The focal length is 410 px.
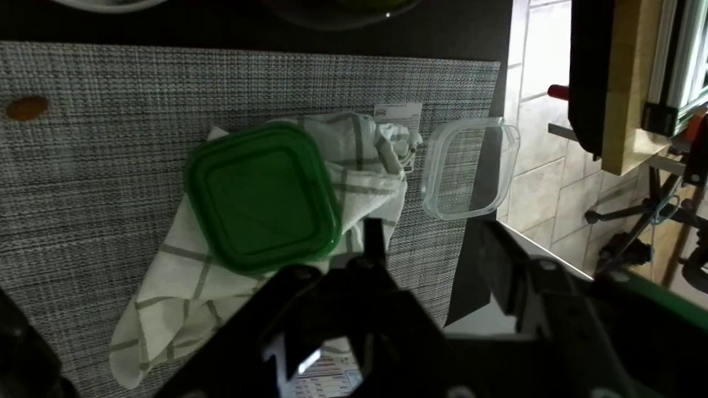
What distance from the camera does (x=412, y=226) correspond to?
0.381 m

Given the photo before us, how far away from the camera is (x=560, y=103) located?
1551 millimetres

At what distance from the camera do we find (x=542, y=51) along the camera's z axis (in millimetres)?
1395

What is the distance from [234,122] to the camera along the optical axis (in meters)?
0.268

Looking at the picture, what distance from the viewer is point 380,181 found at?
0.878 feet

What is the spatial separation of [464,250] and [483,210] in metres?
0.072

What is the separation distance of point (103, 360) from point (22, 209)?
124 mm

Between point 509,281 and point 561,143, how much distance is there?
5.654 feet

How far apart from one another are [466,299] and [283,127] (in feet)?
1.074

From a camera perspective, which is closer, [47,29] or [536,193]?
[47,29]

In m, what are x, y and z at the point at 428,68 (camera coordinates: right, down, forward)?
(0.055, -0.103, 0.316)

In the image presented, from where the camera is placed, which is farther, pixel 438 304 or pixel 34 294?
pixel 438 304

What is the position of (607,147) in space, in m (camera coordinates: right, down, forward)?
(0.330, -0.070, 0.535)

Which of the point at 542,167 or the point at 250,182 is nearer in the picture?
the point at 250,182

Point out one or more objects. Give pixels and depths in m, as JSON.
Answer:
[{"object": "green lid", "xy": [263, 196], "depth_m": 0.229}]

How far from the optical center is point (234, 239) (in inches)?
9.19

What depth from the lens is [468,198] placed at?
39.7 centimetres

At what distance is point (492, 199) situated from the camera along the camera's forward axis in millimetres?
373
